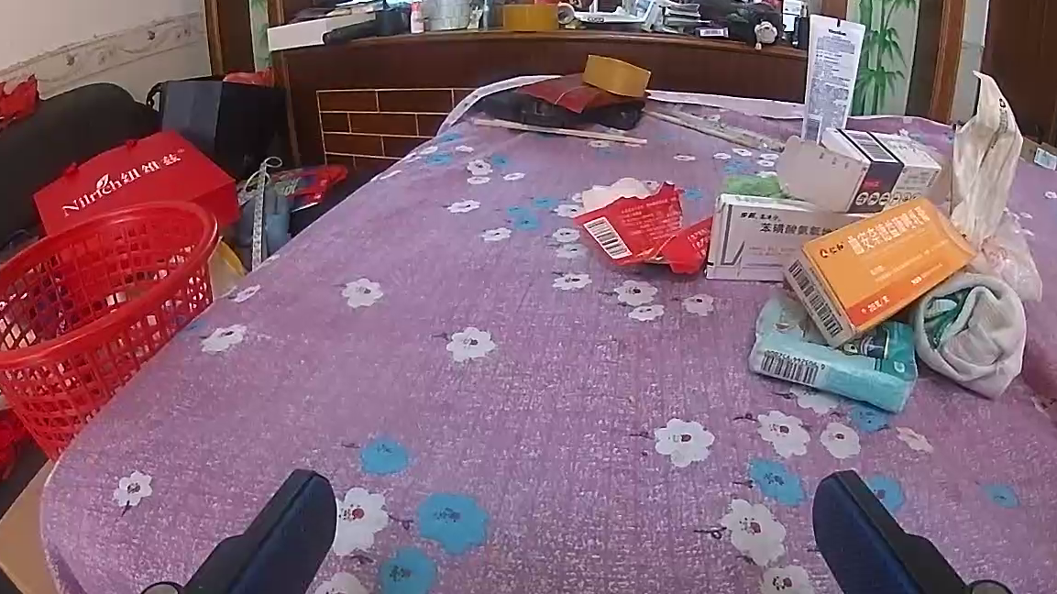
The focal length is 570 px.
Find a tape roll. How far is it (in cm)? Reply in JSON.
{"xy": [618, 76], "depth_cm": 59.4}
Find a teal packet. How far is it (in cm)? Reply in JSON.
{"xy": [833, 357], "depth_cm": 22.4}
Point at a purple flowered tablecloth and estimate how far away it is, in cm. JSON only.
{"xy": [545, 417], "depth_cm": 21.8}
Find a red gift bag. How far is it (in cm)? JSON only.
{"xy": [132, 183], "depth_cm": 74.0}
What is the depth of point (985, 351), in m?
0.209
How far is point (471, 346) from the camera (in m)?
0.259
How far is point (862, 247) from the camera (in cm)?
23.3
